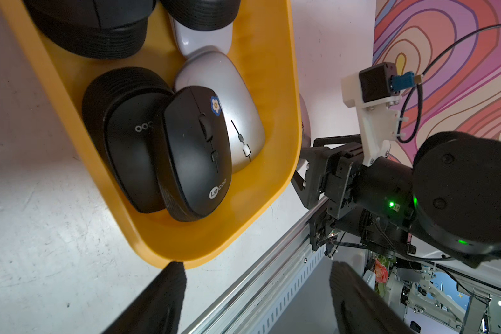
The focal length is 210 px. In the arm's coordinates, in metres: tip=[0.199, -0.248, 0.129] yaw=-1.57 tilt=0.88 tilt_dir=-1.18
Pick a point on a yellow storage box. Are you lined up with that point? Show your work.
Yellow storage box: at (266, 49)
Spot straight below the gripper: (171, 218)
Offset right in the picture ≈ 0.101 m
Offset up in the picture ≈ 0.122 m
Picture right, in the arm's axes = (cos(yaw), sin(yaw)) = (cos(-1.57), sin(-1.57)) = (0.001, -1.000)
Picture up, in the arm's axes = (-sin(yaw), cos(yaw)) = (1.000, 0.001)
Move = offset right × picture right + offset up × picture up = 0.101 × (0.001, -1.000) + 0.122 × (1.000, 0.001) = (0.122, -0.101) m
Goal = tip + move = (0.199, -0.248) + (0.122, -0.101) = (0.321, -0.349) m
Distance to move = √(0.122² + (-0.101)²) = 0.158 m
Lined up (within 0.02 m)? 0.158 ≥ 0.02, so no
